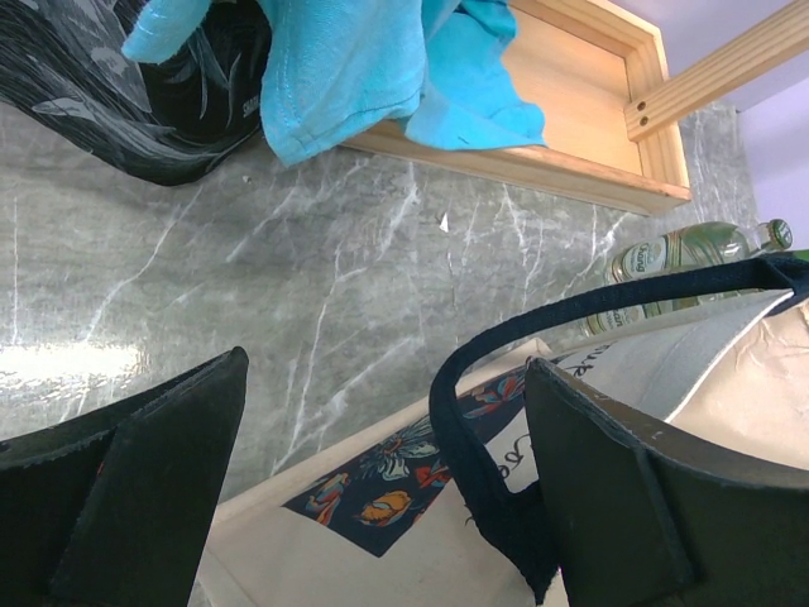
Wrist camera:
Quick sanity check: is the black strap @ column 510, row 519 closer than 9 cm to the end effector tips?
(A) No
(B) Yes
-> (B) Yes
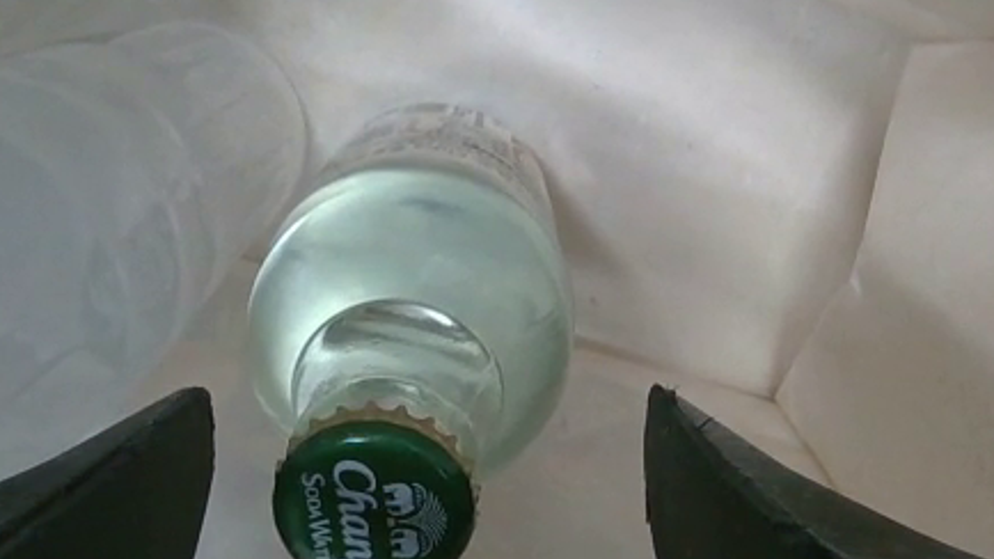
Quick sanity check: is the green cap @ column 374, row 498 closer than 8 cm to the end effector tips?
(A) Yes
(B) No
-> (A) Yes
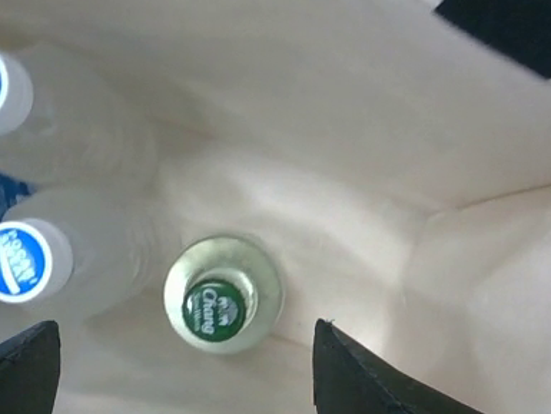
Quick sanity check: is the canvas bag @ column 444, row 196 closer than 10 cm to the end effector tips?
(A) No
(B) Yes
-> (A) No
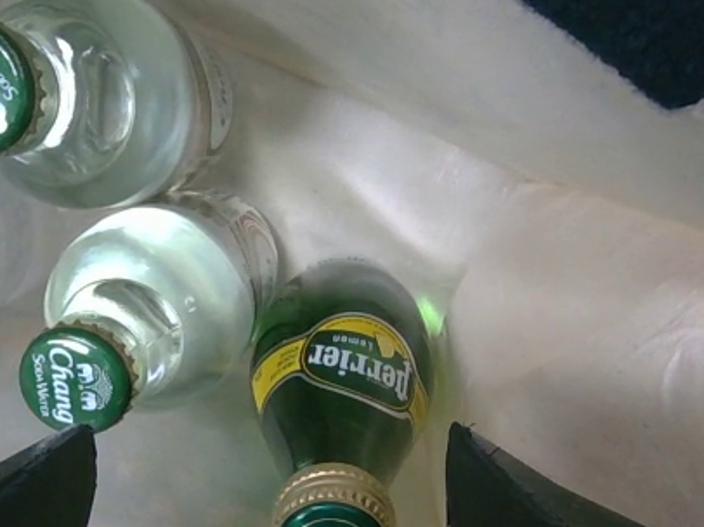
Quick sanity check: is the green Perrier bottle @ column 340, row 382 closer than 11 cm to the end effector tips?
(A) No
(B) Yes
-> (B) Yes
